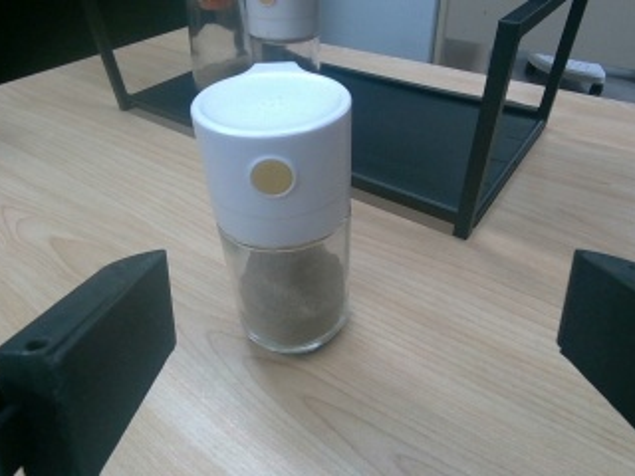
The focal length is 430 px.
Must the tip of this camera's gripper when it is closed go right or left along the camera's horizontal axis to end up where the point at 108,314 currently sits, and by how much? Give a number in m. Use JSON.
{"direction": "left", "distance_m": 0.046}

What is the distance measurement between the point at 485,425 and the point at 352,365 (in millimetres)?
79

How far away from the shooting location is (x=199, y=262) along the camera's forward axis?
331 millimetres

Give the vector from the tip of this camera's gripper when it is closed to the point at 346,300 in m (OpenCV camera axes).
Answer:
(0.006, 0.031, 0.147)

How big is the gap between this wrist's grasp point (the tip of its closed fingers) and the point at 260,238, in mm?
99

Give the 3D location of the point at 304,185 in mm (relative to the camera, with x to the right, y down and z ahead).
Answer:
(-6, -23, 191)

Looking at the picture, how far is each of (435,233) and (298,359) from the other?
0.159 m

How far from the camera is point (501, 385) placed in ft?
0.805

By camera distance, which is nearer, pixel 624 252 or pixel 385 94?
pixel 624 252

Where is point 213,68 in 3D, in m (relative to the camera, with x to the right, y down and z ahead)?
(-0.113, -0.184, 0.470)

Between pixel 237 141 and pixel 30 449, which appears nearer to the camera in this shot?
pixel 30 449

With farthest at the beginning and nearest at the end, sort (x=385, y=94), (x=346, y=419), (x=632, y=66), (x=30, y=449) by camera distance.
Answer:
(x=632, y=66) > (x=385, y=94) > (x=346, y=419) > (x=30, y=449)

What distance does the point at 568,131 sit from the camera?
47.5cm

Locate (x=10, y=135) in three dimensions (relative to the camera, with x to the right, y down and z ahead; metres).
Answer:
(-0.347, -0.116, 0.496)

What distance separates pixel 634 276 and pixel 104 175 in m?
0.440

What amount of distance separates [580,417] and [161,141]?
17.58 inches

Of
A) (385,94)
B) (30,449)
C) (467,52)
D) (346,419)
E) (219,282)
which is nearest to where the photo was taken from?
(30,449)

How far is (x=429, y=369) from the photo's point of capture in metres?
0.255

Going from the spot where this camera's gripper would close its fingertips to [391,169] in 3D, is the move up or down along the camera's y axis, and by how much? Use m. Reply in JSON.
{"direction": "up", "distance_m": 0.070}

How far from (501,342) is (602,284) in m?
0.204

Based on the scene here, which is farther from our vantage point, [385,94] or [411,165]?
[385,94]

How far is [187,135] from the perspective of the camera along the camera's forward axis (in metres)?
0.486

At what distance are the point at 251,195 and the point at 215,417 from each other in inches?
5.12

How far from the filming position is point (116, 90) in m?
0.533

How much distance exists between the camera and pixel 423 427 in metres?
0.229

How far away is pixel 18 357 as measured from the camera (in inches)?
2.33

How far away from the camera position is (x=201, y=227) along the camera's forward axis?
0.364 m
